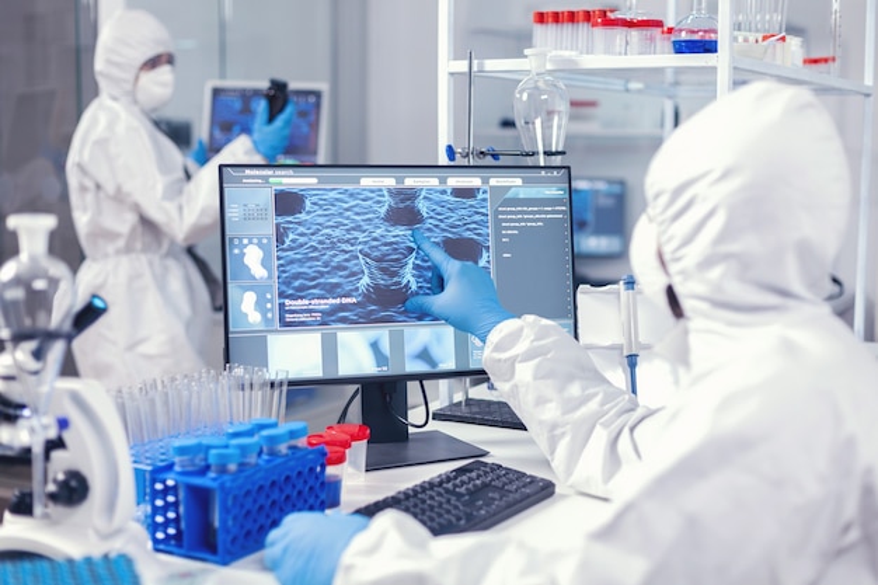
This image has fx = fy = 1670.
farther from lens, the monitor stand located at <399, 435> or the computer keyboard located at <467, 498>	monitor stand
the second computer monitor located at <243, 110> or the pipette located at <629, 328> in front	pipette
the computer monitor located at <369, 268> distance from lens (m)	2.444
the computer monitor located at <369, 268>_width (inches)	20.1
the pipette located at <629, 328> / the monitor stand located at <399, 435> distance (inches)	15.5
